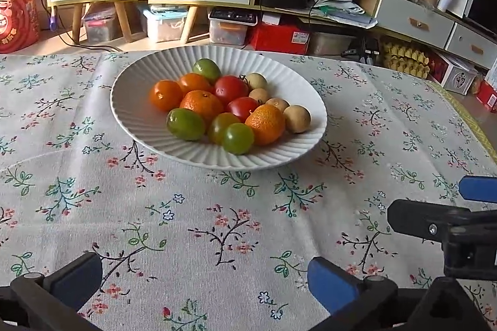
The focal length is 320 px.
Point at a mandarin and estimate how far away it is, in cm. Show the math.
Position in the image: (201, 104)
Opposite edges: (186, 94), (217, 115)
Apparent span = √((217 − 186)² + (115 − 94)²) = 37 px
Real span ≈ 3.5 cm
Distance from the camera = focal length × real span / apparent span = 320 × 3.5 / 37 = 30.3 cm
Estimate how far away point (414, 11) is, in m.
1.031
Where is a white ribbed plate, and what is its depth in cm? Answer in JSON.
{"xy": [137, 117], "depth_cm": 28.0}
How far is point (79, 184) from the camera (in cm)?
26.4
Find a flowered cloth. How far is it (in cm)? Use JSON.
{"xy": [42, 190], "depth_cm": 25.7}
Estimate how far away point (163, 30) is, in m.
1.164
